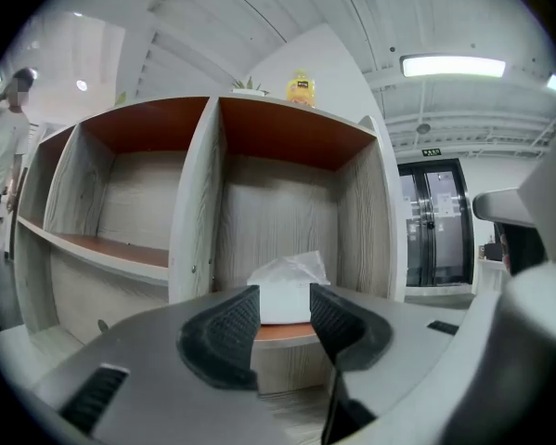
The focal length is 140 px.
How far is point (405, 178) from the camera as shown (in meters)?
2.06

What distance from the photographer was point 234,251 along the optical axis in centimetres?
24.2

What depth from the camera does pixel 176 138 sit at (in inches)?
7.99

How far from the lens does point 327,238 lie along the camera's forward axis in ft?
0.91

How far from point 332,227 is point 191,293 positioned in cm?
26.7

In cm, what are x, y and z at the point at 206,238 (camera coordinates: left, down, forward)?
(9.8, 2.2, 18.1)

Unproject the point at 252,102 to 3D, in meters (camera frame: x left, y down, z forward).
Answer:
(0.034, -0.152, 0.144)

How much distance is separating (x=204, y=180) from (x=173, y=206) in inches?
5.34

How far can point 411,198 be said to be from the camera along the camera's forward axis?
77.37 inches

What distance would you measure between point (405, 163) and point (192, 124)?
339.7cm

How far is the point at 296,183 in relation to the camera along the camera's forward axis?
0.28 meters

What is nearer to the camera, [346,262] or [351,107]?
[346,262]

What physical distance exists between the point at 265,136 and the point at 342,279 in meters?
0.30

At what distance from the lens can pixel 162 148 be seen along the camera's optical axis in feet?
0.73

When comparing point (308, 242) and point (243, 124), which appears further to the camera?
point (308, 242)

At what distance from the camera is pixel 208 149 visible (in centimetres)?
14.6

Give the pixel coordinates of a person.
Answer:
(3, 158)

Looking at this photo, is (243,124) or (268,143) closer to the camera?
(243,124)
